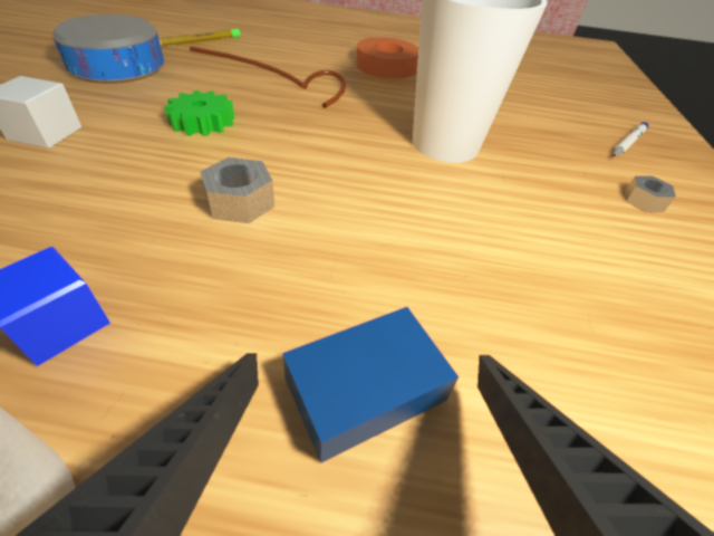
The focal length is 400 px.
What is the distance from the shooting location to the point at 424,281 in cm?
22.2

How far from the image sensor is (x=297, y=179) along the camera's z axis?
0.280 metres

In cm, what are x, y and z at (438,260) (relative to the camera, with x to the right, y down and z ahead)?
(4.8, -0.4, 23.4)

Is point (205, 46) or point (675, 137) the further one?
point (205, 46)

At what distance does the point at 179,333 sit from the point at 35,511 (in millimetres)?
85

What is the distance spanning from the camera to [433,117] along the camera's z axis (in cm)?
29.0

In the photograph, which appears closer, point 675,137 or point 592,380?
point 592,380

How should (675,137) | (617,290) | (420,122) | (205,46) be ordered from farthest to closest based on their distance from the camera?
(205,46) → (675,137) → (420,122) → (617,290)

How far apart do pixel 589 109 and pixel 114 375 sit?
1.498 feet

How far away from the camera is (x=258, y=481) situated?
14.6 cm

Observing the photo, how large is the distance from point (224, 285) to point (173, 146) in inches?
5.84

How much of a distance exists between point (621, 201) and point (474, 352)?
0.626 feet

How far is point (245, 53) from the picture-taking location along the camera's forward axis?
1.441 feet

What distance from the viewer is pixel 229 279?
0.212m

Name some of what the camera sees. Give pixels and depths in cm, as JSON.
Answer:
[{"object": "nut", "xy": [238, 199], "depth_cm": 23.1}, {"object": "gear", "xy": [200, 113], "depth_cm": 30.6}, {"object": "cup", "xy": [466, 70], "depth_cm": 25.6}, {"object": "pen", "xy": [630, 139], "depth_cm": 34.6}, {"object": "block", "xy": [366, 381], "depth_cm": 15.5}]

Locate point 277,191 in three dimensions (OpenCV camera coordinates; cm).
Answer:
(-5.3, -5.1, 26.9)

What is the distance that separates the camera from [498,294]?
0.720 feet

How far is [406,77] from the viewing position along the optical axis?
42.5cm
